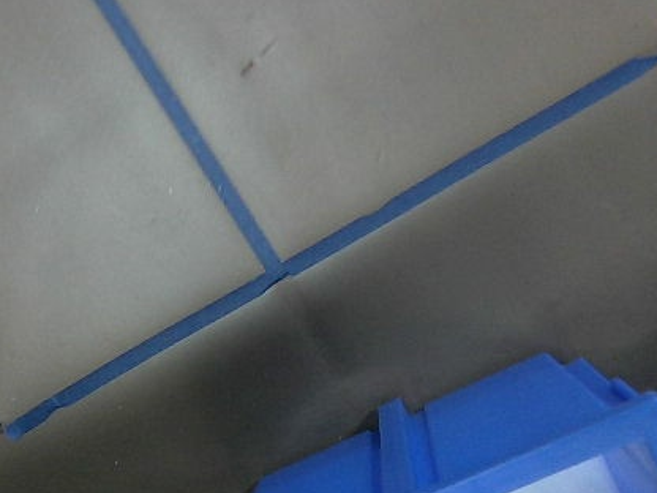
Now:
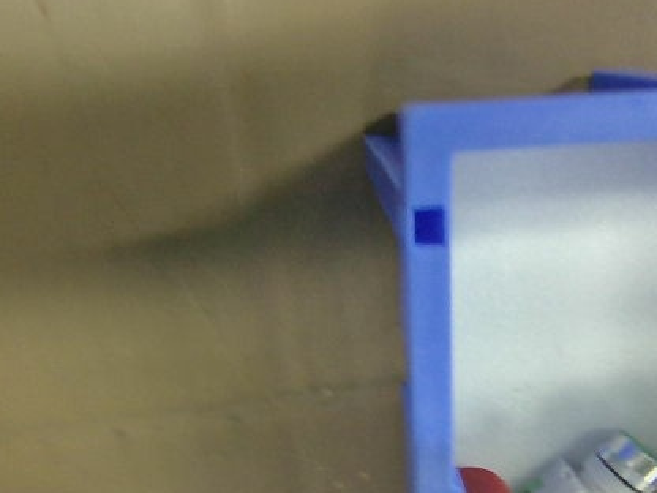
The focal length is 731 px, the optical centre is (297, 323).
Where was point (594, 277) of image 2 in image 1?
out of view
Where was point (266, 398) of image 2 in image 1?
out of view
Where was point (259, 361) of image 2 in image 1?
out of view
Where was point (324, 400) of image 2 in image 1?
out of view
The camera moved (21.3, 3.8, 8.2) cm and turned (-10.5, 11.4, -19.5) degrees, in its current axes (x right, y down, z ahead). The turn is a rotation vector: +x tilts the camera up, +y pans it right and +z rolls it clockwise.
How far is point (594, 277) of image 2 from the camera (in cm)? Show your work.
In image 1: out of view, so can't triangulate
Depth ≈ 32.1 cm
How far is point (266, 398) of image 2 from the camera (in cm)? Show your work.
In image 1: out of view, so can't triangulate
Depth ≈ 36.6 cm
